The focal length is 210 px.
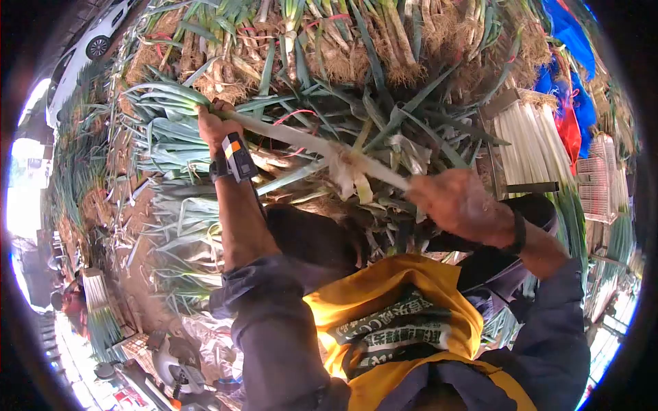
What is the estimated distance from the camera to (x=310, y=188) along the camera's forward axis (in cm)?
70.7

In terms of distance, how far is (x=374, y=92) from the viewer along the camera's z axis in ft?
2.098

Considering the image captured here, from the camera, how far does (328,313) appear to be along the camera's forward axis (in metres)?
0.371

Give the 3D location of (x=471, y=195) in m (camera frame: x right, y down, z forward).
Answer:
(0.169, -0.010, 0.213)

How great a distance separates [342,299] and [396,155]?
408mm

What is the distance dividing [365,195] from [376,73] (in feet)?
1.582

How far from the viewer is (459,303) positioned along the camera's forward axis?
32.2 cm

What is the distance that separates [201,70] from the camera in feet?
1.613

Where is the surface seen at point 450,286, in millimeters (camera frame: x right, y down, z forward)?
(236, 163, 343)

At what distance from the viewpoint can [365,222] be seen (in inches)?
29.15

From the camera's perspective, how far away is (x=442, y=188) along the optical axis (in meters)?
0.225

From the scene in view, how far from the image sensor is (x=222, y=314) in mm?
216

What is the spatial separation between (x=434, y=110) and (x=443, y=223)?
69.7 centimetres

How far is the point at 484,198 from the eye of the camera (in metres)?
0.220

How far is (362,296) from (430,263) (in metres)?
0.171

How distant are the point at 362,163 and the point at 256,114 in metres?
0.569

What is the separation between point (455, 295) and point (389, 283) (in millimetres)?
141

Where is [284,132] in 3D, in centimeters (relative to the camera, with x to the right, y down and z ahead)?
(-7.1, -11.3, 31.8)
